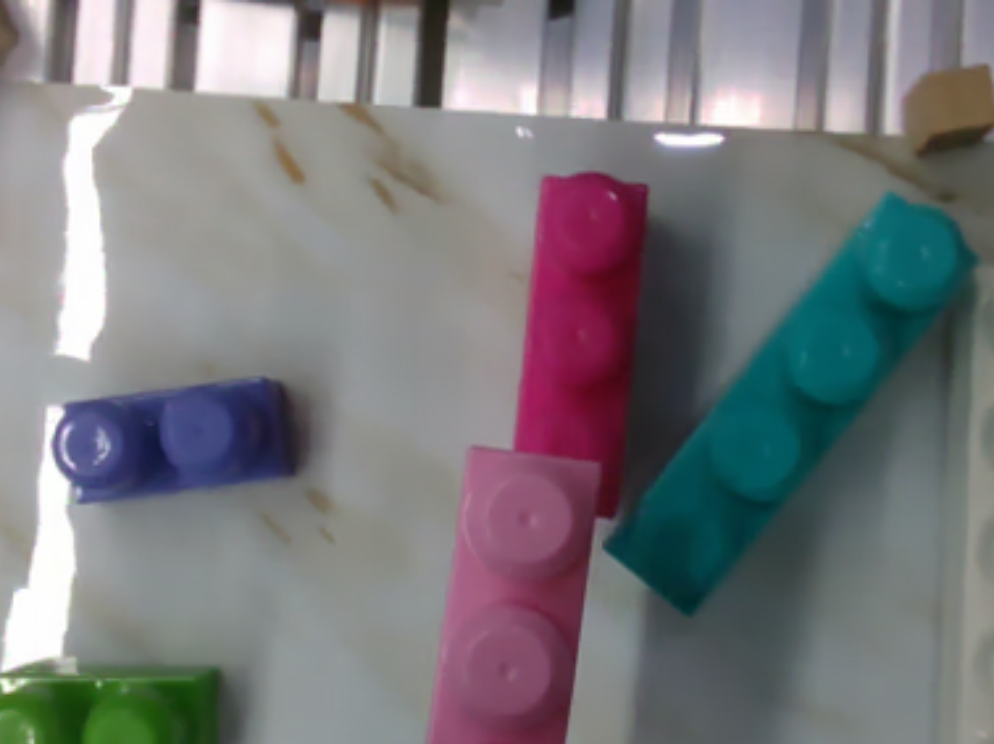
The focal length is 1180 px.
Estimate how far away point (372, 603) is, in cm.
37.1
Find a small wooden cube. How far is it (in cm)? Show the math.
Position in the image: (947, 106)
Edges: (940, 69), (956, 146)
Size in the image = sqrt((956 - 940)^2 + (146 - 69)^2) = 79 px
Physical size: about 2.2 cm
Depth = focal length * physical size / size in the image = 1180 * 2.2 / 79 = 32.9 cm
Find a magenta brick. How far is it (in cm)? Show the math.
Position in the image: (582, 314)
Edges: (526, 338), (631, 348)
Size in the image = sqrt((631 - 526)^2 + (348 - 338)^2) = 105 px
Physical size: about 2.8 cm
Depth = focal length * physical size / size in the image = 1180 * 2.8 / 105 = 31.5 cm
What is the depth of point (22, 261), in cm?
38.0
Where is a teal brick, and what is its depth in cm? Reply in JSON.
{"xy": [790, 395], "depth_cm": 31.9}
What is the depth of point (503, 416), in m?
0.369
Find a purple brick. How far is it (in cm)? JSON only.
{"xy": [172, 440], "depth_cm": 33.8}
